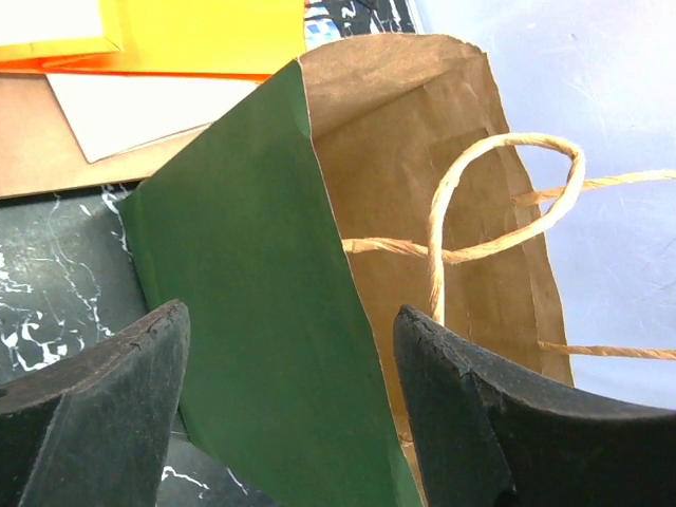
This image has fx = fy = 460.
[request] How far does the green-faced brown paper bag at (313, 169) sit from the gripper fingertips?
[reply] 2.0 inches
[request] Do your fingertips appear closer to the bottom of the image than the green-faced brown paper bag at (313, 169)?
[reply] yes
